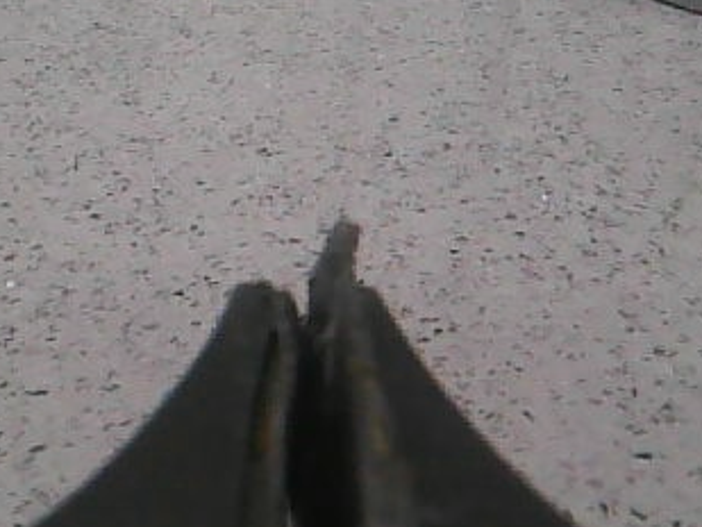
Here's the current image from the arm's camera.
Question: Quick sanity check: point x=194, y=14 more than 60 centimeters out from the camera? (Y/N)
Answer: N.

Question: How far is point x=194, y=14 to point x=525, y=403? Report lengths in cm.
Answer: 20.2

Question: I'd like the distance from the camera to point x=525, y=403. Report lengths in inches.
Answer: 8.6

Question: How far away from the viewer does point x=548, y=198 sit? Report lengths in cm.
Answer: 28.0

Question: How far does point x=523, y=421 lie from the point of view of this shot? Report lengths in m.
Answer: 0.215

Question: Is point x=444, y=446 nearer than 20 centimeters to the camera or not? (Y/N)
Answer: Y.

